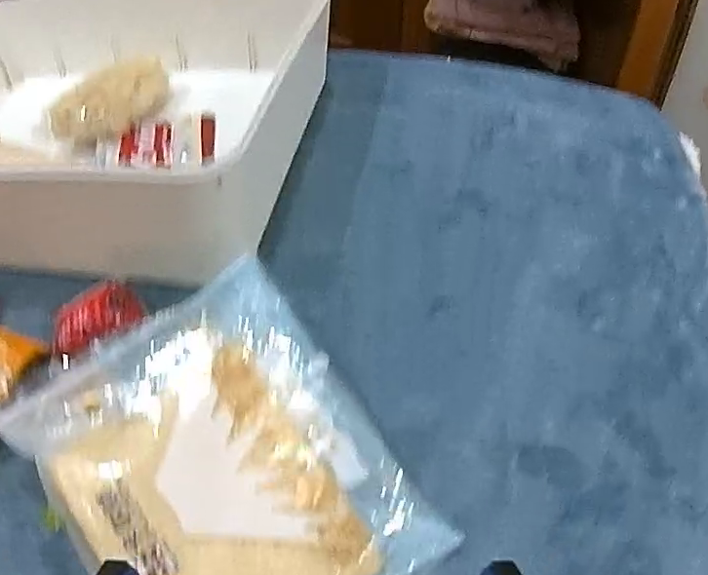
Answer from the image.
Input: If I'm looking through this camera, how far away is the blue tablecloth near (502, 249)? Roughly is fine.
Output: 0.33 meters
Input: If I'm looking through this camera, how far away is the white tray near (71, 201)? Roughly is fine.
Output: 0.26 meters
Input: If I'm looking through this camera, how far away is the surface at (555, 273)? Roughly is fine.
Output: 0.32 meters
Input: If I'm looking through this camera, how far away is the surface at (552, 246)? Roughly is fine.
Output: 0.33 meters
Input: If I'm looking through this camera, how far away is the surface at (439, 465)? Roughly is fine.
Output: 0.24 meters
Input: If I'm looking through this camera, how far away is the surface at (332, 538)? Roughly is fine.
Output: 0.19 meters
